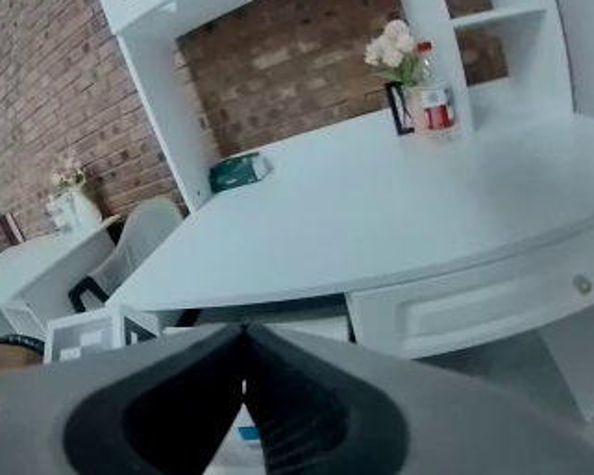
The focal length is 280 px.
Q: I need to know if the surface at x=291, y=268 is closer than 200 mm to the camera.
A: No.
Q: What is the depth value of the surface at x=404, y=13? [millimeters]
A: Roughly 676 mm.
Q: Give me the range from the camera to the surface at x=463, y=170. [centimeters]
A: Depth: 47.0 cm.
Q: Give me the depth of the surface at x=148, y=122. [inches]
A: That's 35.7 in.
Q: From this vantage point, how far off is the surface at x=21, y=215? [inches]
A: Roughly 48.2 in from the viewpoint.
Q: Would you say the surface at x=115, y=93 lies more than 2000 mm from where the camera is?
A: No.
